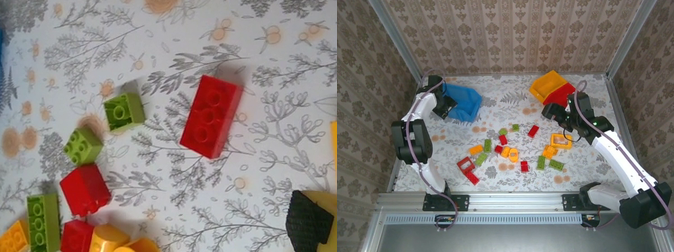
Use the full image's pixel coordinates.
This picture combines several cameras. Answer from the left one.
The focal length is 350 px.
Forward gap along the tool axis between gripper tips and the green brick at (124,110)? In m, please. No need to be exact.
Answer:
0.23 m in the pointing direction.
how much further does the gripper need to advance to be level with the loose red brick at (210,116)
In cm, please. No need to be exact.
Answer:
18 cm along the approach axis.
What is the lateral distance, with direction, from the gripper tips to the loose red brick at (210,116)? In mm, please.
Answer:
Roughly 66 mm to the right for the loose red brick at (210,116).
